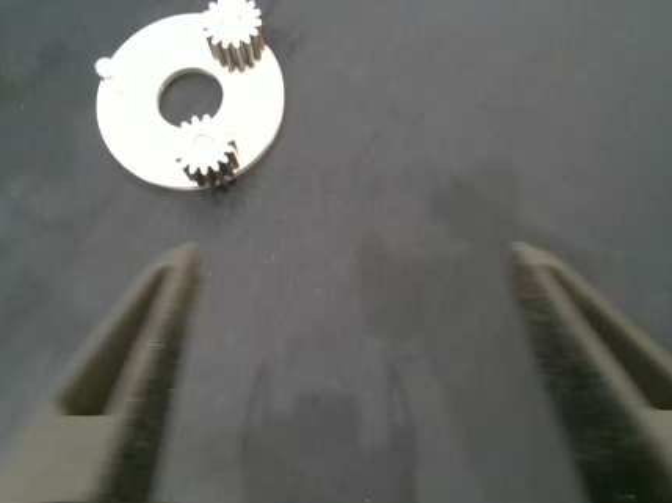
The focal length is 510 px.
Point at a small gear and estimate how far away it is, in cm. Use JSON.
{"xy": [234, 28], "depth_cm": 34.2}
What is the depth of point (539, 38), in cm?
37.1
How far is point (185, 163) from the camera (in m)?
0.338
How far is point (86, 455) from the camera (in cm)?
7.1
